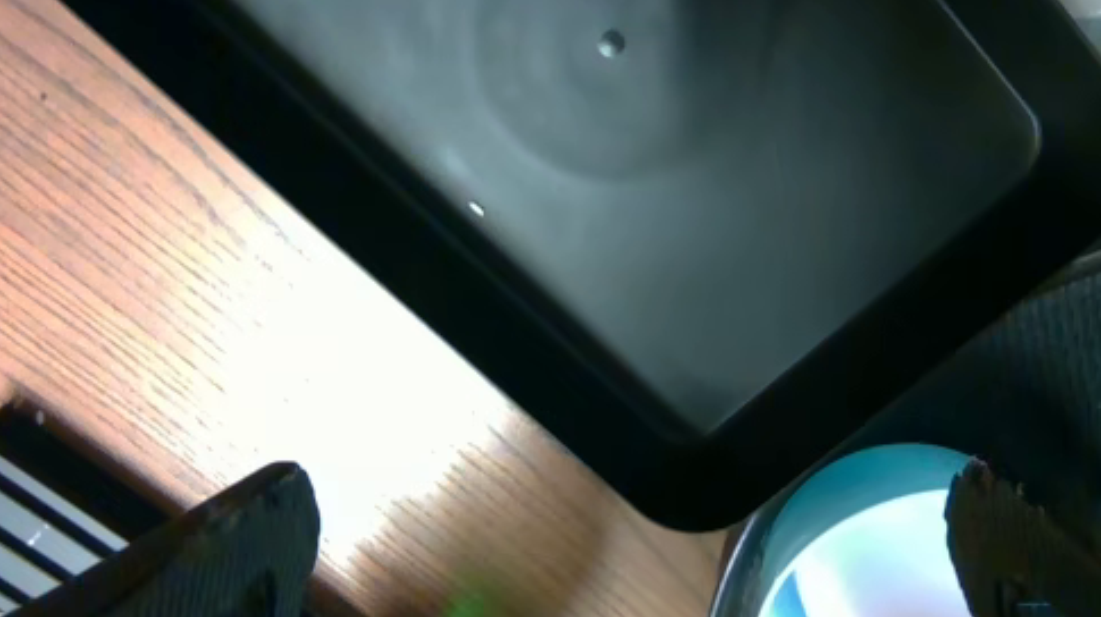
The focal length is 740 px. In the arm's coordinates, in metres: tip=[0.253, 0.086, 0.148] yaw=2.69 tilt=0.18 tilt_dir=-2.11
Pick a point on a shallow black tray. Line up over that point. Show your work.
Shallow black tray: at (698, 454)
Where the gripper would land: (625, 210)
Error right in the picture ≈ 0.027 m
Error up in the picture ≈ -0.089 m
Picture right, in the arm's axes = (cos(yaw), sin(yaw)) = (cos(2.69), sin(2.69)) = (-0.900, 0.436)
Picture up, in the arm's axes = (-sin(yaw), cos(yaw)) = (-0.436, -0.900)
Move = error right × picture right + error up × picture up = 0.027 × (-0.900, 0.436) + (-0.089) × (-0.436, -0.900) = (0.015, 0.092) m
Target = tip + move = (0.253, 0.086) + (0.015, 0.092) = (0.268, 0.178) m
Distance to move = √(0.015² + 0.092²) = 0.093 m
Lined up to begin with (within 0.02 m)? 0.093 ≥ 0.02, so no
